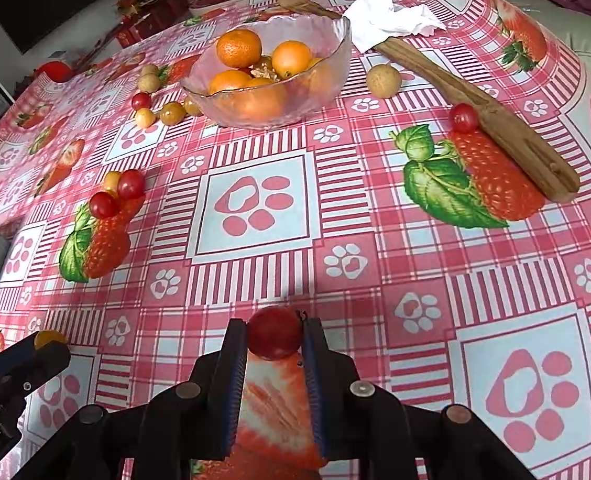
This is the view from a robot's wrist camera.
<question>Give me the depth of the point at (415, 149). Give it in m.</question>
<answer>0.175m</answer>
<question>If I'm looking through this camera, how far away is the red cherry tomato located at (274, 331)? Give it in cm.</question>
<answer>11.2cm</answer>
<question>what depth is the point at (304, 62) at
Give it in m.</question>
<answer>0.220m</answer>
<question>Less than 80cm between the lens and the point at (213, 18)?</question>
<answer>yes</answer>
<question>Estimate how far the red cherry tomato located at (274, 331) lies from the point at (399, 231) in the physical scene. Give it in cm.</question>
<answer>7.9cm</answer>
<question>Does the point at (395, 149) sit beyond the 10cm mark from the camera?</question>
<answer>yes</answer>
